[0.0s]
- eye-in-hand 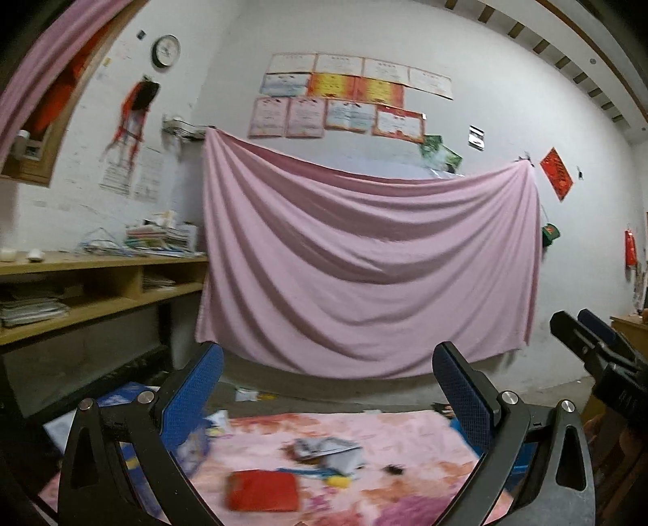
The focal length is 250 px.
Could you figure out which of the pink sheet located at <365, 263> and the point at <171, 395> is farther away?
the pink sheet located at <365, 263>

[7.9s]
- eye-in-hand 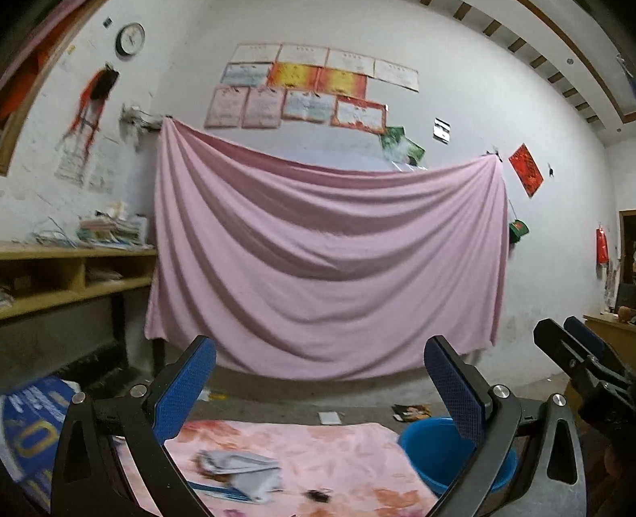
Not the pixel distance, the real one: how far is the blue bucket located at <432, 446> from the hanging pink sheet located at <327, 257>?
about 81.3 cm

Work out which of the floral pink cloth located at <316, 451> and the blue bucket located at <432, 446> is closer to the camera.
the floral pink cloth

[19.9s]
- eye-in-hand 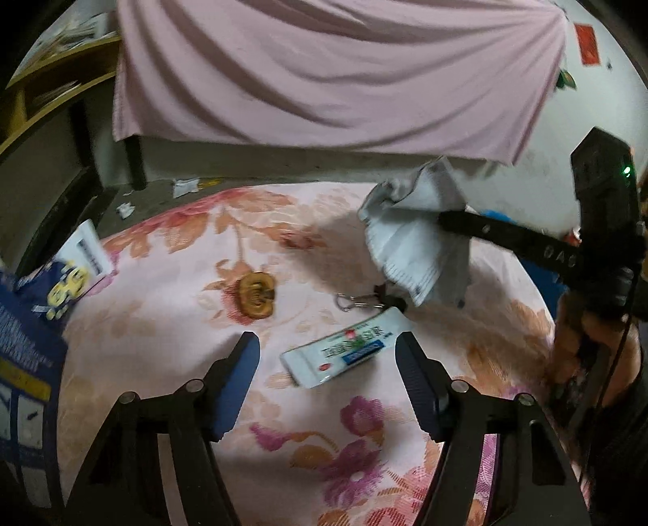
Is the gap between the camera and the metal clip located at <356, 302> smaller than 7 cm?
no

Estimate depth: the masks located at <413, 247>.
about 14.6 cm

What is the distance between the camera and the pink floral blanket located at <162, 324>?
about 10.9 cm

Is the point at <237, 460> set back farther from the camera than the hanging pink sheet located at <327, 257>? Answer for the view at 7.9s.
no

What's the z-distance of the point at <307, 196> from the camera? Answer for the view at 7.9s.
about 104.3 cm

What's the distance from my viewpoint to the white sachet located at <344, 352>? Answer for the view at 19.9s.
about 12.2 cm

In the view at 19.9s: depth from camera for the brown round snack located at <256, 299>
about 13.4 cm

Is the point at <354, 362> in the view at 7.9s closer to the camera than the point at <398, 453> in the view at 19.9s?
no

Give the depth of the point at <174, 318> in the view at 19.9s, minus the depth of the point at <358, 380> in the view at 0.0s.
-109.5 cm

